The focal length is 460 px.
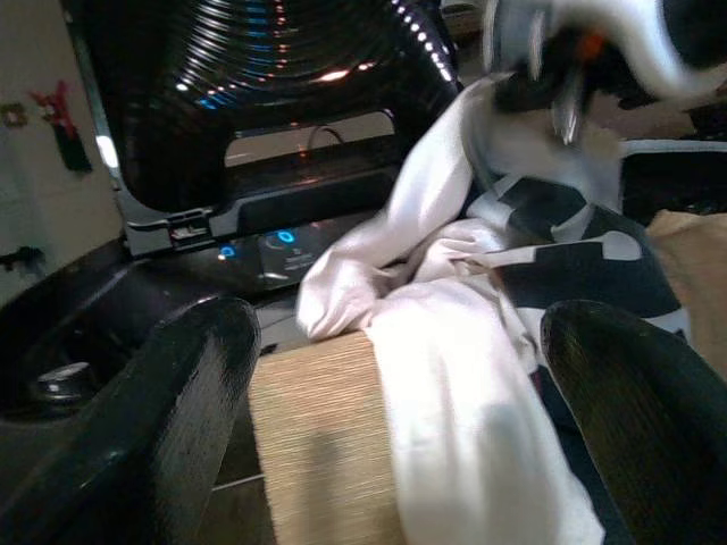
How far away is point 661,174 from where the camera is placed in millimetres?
369

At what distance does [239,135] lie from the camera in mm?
558

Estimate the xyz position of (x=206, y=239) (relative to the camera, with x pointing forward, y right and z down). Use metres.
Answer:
(0.589, -0.206, -0.046)

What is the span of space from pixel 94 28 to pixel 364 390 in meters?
0.557

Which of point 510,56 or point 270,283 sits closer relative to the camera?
point 510,56

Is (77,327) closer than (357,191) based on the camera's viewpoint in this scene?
Yes

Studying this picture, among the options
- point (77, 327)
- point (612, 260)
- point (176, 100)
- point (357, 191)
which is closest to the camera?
point (612, 260)

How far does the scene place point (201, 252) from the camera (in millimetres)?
589

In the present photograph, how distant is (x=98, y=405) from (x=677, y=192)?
0.407 m

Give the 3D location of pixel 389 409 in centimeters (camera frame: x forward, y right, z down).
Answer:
(22.3, 1.0, 6.5)

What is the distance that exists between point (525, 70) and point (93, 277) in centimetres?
42.8

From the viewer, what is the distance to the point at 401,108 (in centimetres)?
60.2

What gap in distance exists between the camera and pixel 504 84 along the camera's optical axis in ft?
0.789

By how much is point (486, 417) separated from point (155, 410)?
179 mm

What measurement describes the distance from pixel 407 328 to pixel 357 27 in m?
0.488

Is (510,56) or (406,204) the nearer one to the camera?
(510,56)

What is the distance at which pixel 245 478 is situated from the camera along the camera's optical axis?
228 millimetres

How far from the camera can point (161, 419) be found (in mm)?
61

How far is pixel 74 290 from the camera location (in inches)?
15.93

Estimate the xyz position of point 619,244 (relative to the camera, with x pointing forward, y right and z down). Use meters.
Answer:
(0.206, 0.113, -0.014)

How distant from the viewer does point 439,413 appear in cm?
21.6

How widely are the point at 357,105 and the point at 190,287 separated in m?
0.312

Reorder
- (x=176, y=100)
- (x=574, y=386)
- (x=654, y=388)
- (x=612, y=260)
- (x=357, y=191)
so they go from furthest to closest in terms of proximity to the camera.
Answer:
(x=357, y=191)
(x=176, y=100)
(x=612, y=260)
(x=574, y=386)
(x=654, y=388)
